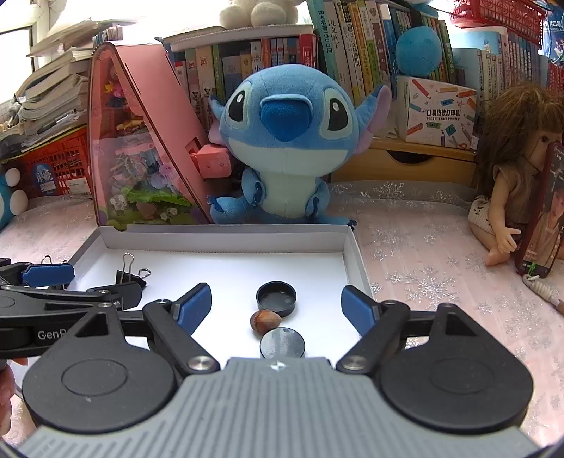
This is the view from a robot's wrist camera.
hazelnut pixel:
(x=265, y=321)
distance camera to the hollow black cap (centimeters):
22.2
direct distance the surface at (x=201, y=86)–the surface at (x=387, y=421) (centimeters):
41.5
